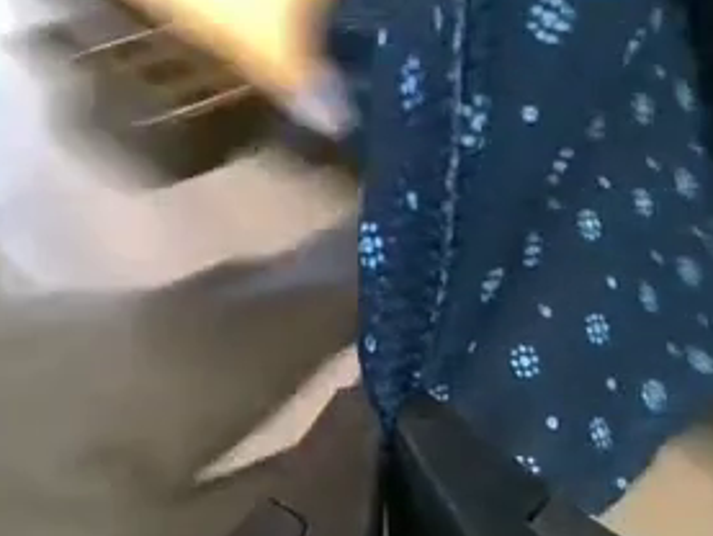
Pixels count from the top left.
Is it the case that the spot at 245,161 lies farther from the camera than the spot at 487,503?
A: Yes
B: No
A
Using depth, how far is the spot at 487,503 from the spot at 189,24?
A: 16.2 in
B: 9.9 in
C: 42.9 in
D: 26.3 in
B
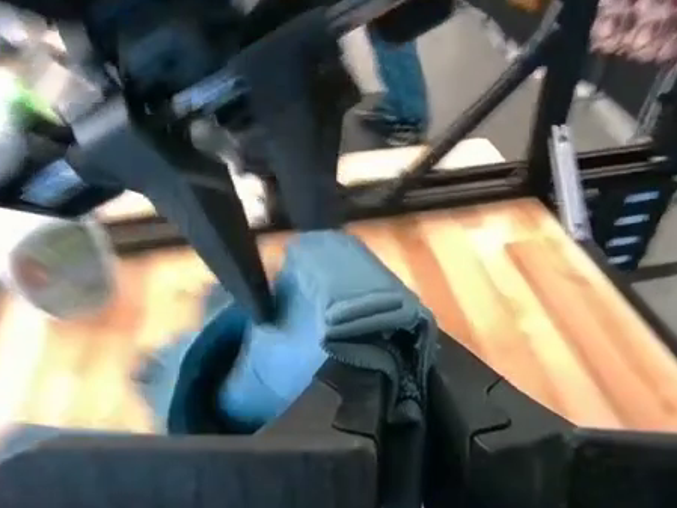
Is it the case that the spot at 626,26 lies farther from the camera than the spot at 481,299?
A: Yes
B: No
A
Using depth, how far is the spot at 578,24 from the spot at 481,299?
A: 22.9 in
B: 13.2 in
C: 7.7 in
B
